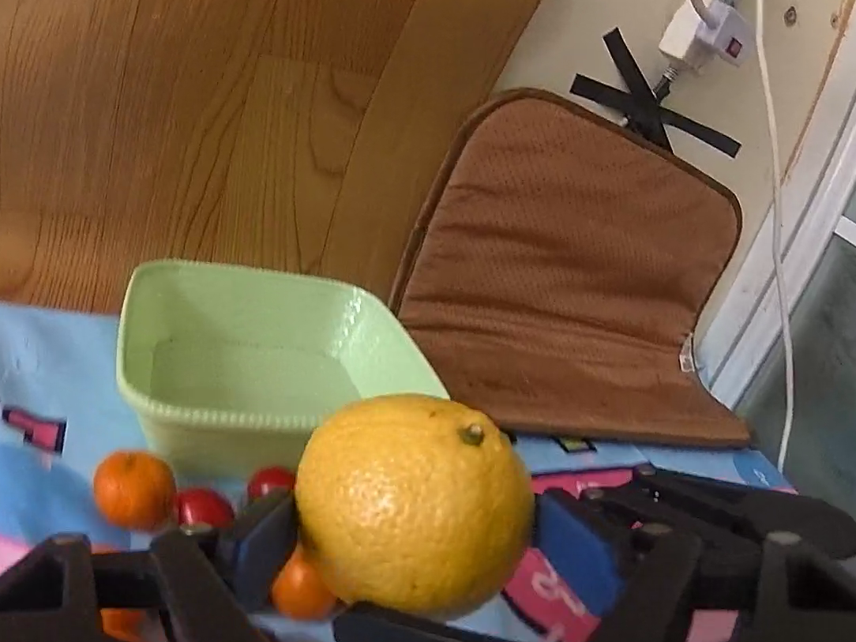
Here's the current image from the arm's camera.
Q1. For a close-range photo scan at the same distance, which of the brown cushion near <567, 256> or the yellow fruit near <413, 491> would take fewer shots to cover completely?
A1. the yellow fruit

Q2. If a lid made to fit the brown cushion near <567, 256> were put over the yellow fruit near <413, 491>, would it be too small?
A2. no

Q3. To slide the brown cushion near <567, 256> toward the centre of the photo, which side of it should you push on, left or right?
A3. right

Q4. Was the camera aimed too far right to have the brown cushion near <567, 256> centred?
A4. no

